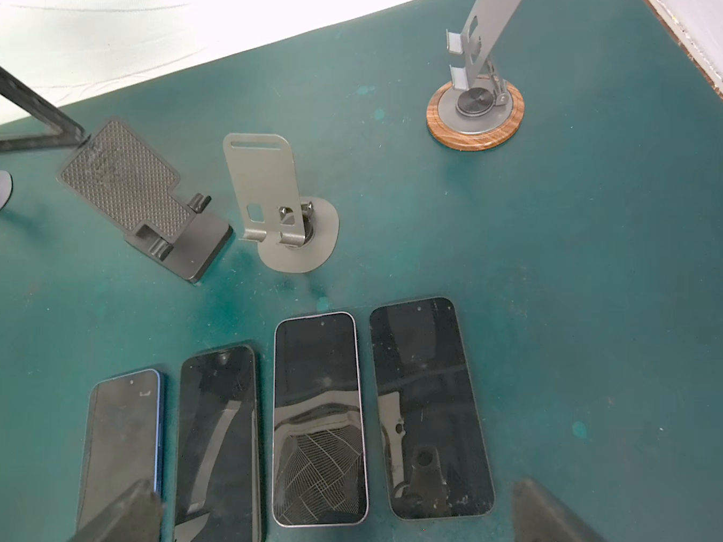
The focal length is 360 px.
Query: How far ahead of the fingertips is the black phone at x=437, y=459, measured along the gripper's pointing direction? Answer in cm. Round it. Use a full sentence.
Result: For the fingertips to be even with the black phone at x=437, y=459, the arm must advance 12 cm.
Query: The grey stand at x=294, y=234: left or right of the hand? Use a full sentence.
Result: Compared with the jaws, the grey stand at x=294, y=234 is off to the left.
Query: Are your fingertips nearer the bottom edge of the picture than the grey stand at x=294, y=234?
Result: Yes.
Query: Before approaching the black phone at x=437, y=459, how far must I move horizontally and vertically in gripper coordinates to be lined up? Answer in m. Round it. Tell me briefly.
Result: Move the gripper 0.08 m right and 0.12 m down.
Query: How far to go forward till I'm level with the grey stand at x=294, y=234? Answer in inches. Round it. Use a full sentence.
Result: Only counting the approach direction, the grey stand at x=294, y=234 is forward of the fingertip plane by 9 in.
